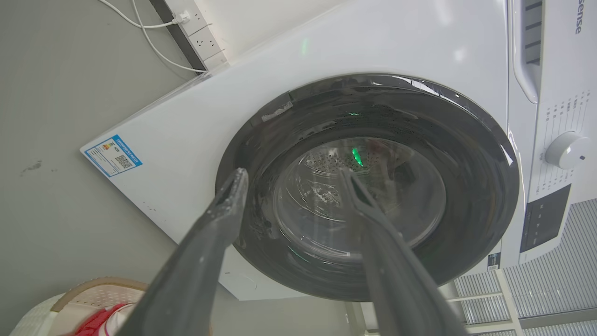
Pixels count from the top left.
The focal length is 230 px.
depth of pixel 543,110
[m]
0.311 metres
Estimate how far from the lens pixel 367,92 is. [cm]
28.2 centimetres
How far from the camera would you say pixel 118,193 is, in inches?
20.4 inches
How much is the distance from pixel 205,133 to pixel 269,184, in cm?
13.6 centimetres
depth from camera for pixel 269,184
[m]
0.402 metres
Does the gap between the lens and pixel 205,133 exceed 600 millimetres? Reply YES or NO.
NO
